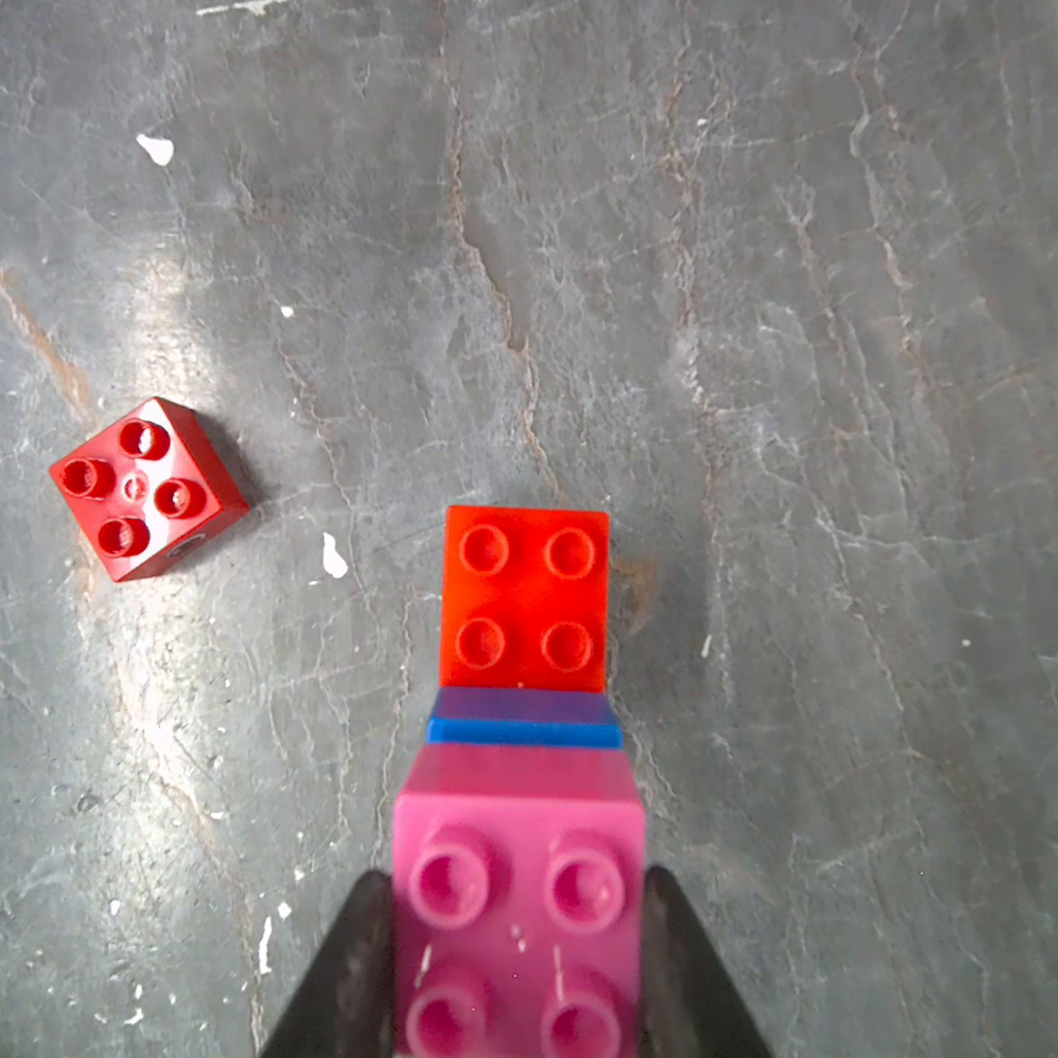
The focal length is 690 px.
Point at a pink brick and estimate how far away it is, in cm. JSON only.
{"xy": [516, 820], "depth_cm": 8.7}
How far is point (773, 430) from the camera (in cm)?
19.2
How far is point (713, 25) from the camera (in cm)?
19.5
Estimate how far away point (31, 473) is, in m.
0.188
